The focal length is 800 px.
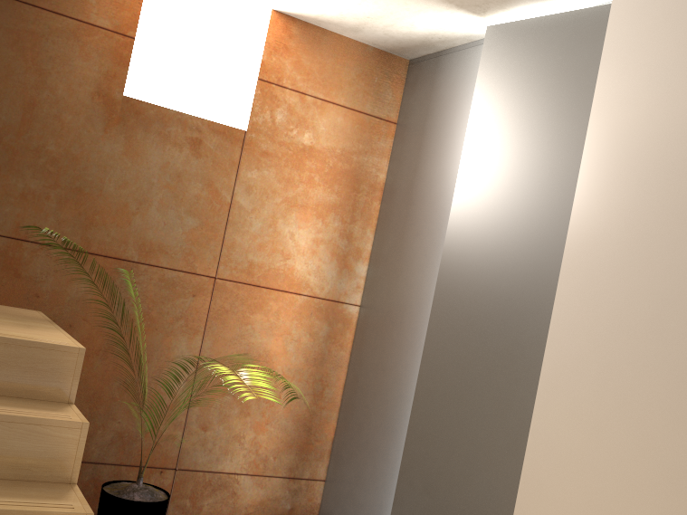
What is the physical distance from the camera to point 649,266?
2363mm

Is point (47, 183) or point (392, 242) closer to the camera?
point (47, 183)

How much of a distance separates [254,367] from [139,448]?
65cm

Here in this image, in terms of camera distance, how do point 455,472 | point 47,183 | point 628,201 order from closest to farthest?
point 628,201 → point 455,472 → point 47,183

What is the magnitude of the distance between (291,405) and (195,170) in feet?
4.13

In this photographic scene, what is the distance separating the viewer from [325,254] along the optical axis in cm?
405

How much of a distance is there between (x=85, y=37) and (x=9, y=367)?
5.36 ft

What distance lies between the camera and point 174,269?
12.1 feet

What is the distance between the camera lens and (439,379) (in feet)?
10.8

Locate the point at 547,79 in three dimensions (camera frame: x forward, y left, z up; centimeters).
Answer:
(314, -79, 69)

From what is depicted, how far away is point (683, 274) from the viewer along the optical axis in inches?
88.9

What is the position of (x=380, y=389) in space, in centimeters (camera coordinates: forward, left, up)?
(384, -18, -63)

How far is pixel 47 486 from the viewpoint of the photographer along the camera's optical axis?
2.22m

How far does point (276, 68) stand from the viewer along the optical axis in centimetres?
387

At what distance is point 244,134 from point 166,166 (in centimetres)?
42

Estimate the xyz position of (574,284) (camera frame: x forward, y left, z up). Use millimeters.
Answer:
(2604, -741, -87)

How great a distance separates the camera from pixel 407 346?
12.2ft

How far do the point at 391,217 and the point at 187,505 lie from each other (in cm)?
171

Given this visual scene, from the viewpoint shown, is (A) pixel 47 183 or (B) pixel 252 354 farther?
(B) pixel 252 354

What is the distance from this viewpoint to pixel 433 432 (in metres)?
3.26

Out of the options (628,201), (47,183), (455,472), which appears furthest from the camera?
(47,183)

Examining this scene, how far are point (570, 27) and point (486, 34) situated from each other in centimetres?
43

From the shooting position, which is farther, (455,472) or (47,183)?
(47,183)
